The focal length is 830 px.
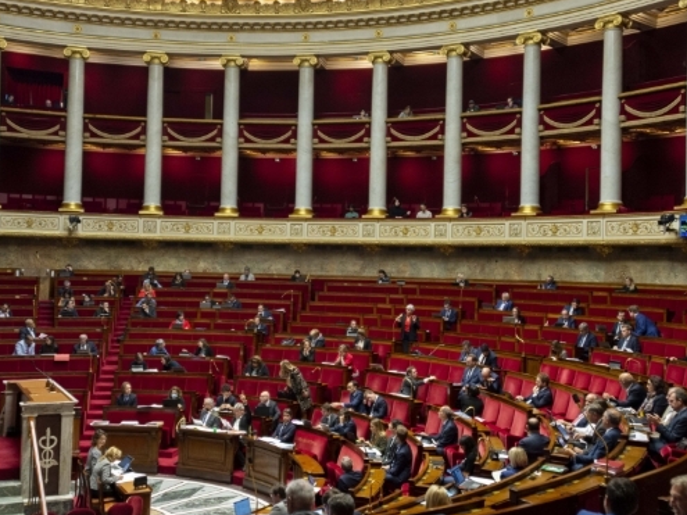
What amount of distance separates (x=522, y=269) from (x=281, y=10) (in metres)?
11.3

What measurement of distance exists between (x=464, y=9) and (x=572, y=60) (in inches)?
154

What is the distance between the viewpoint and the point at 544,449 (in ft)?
30.0

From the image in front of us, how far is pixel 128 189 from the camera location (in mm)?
29658

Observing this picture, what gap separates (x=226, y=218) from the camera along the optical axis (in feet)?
86.8

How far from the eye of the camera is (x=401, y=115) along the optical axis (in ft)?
86.9

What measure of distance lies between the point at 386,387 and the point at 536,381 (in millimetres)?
3055

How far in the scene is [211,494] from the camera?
12.9 metres

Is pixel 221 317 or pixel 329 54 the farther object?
pixel 329 54

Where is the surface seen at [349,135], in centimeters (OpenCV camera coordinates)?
(18, -392, 2661)

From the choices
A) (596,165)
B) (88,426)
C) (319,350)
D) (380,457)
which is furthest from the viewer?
(596,165)

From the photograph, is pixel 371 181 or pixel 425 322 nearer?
pixel 425 322

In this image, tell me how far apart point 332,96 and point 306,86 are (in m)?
2.69

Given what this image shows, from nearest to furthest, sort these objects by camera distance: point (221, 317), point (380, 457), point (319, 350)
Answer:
point (380, 457) → point (319, 350) → point (221, 317)

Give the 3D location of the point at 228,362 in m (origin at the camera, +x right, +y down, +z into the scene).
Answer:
(-2.42, 2.21, 17.57)

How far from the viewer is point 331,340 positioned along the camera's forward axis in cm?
1875

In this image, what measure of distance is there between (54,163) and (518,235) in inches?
645

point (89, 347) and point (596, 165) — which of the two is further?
point (596, 165)

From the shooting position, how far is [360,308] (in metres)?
20.9

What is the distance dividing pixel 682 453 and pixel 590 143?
18.1 m

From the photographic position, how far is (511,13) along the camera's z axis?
23500mm

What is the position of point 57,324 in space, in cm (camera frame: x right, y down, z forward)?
(-660, 153, 1931)

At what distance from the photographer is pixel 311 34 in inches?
1041
